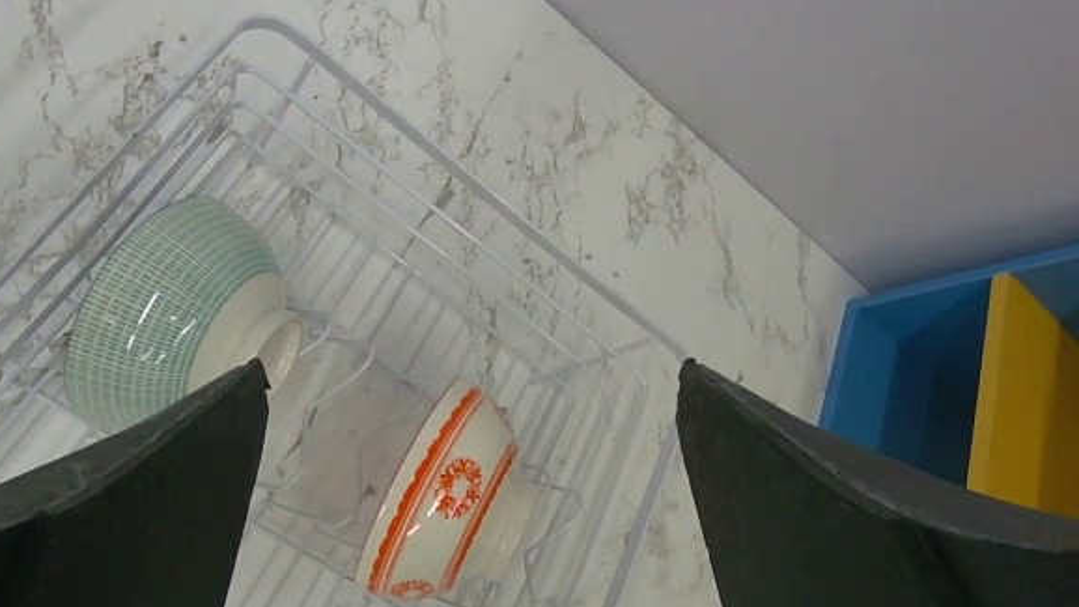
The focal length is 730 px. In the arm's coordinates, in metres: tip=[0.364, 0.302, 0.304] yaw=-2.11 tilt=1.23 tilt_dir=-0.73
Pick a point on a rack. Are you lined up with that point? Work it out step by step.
Rack: pixel (445, 206)
Spot straight below the gripper: (219, 472)
Offset right in the picture ≈ 0.130 m
Offset up in the picture ≈ 0.178 m
Picture right, in the arm's axes = (cos(yaw), sin(yaw)) = (cos(-2.11), sin(-2.11)) = (-0.513, -0.858)
Picture up, in the arm's axes = (-sin(yaw), cos(yaw)) = (0.858, -0.513)
Move = offset right × picture right + offset up × picture up = 0.130 × (-0.513, -0.858) + 0.178 × (0.858, -0.513) = (0.086, -0.203) m
Target = tip + move = (0.364, 0.302) + (0.086, -0.203) = (0.450, 0.099) m
Distance to move = √(0.086² + (-0.203)²) = 0.220 m
Lined up (within 0.02 m)? 0.220 ≥ 0.02, so no
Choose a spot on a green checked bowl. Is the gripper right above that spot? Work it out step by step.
Green checked bowl: pixel (174, 309)
Spot straight below the gripper: (219, 472)
Offset right in the picture ≈ -0.043 m
Offset up in the picture ≈ 0.052 m
Picture right, in the arm's axes = (cos(yaw), sin(yaw)) = (cos(-2.11), sin(-2.11)) = (-0.513, -0.858)
Picture up, in the arm's axes = (-sin(yaw), cos(yaw)) = (0.858, -0.513)
Move = offset right × picture right + offset up × picture up = -0.043 × (-0.513, -0.858) + 0.052 × (0.858, -0.513) = (0.067, 0.010) m
Target = tip + move = (0.364, 0.302) + (0.067, 0.010) = (0.431, 0.312) m
Distance to move = √(0.067² + 0.010²) = 0.068 m
Lined up (within 0.02 m)? 0.068 ≥ 0.02, so no
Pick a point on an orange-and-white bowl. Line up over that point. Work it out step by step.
Orange-and-white bowl: pixel (445, 490)
Spot straight below the gripper: (219, 472)
Offset right in the picture ≈ 0.073 m
Offset up in the picture ≈ -0.013 m
Picture right, in the arm's axes = (cos(yaw), sin(yaw)) = (cos(-2.11), sin(-2.11)) = (-0.513, -0.858)
Picture up, in the arm's axes = (-sin(yaw), cos(yaw)) = (0.858, -0.513)
Move = offset right × picture right + offset up × picture up = 0.073 × (-0.513, -0.858) + (-0.013) × (0.858, -0.513) = (-0.049, -0.056) m
Target = tip + move = (0.364, 0.302) + (-0.049, -0.056) = (0.315, 0.246) m
Distance to move = √((-0.049)² + (-0.056)²) = 0.074 m
Lined up to begin with (within 0.02 m)? 0.074 ≥ 0.02, so no
